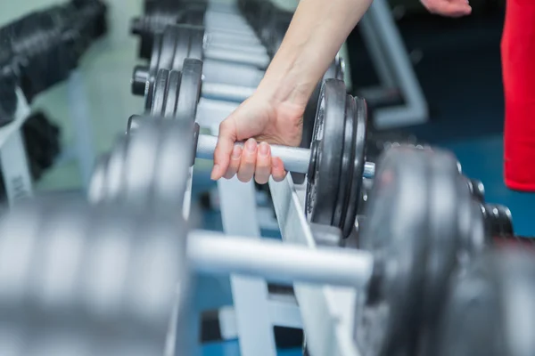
Which is the far one, the silver metal tube at pixel (278, 260) or the black weight plate at pixel (325, 154)? the black weight plate
What is the maximum extent of the black weight plate at pixel (325, 154) (centimeters)? 15 centimetres
Could you tell me the width of the silver metal tube at pixel (278, 260) (centimeters)? 3 centimetres
What's the real length of the silver metal tube at pixel (278, 260), longest dimension (centimeters)? 15 centimetres
